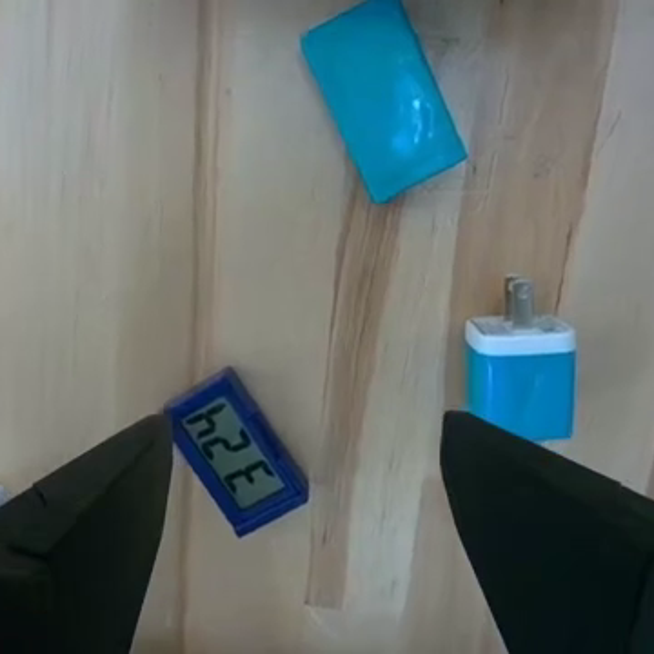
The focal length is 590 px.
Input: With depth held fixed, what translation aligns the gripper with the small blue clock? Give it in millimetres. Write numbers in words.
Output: Left eighteen millimetres and down seventy millimetres
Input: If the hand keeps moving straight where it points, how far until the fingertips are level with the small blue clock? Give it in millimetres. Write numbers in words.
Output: One hundred eight millimetres
